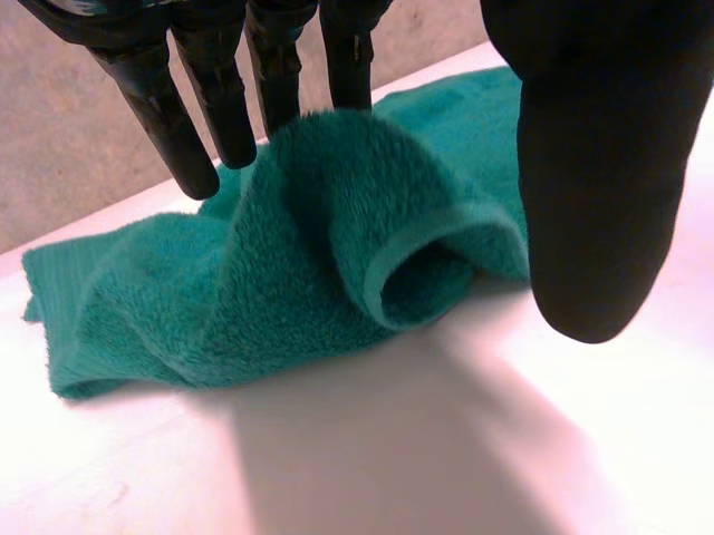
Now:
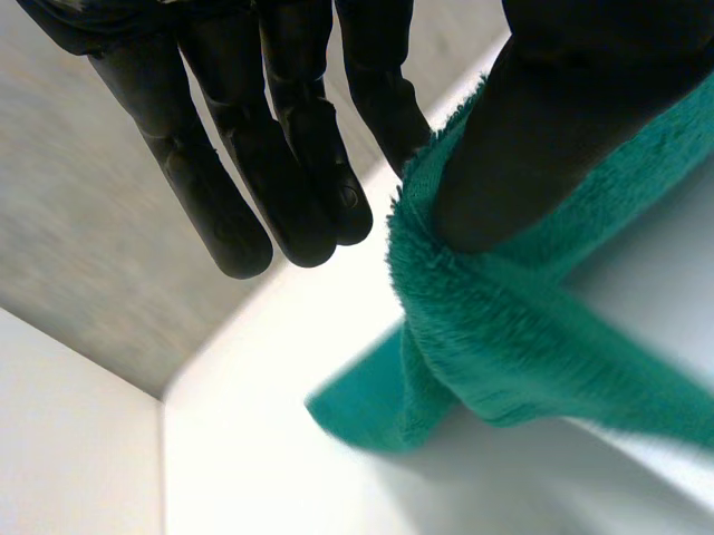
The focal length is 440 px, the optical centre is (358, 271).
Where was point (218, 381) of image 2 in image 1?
[8, 275]
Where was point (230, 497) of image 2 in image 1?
out of view
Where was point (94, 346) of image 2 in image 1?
out of view
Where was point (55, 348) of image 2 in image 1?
out of view
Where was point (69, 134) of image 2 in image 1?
out of view
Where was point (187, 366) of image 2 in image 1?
[1, 255]
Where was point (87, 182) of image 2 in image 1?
out of view
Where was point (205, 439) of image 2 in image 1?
out of view
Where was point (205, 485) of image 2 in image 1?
out of view
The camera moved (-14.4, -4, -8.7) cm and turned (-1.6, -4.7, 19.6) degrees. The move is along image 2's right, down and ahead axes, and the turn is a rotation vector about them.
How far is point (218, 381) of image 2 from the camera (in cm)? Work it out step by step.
In image 1: (8, 275)
Lens distortion: small
With the camera's turn undone = (8, 275) rotated by (1.6, 4.7, -19.6) degrees = (82, 367)
Shift in x = 82 - 218 = -136 px
Pixels from centre = 82 - 358 = -276 px
Depth = (focal length × move right - pixels from centre × move ahead) / shift = (440 × (-14.4) - (-276) × (-8.7)) / (-136) = (-6336 - 2401.2) / (-136) = -8737.2 / (-136) = 64.2 cm
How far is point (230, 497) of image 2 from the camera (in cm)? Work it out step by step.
In image 1: out of view, so can't triangulate
Depth by eye ≈ 44.2 cm
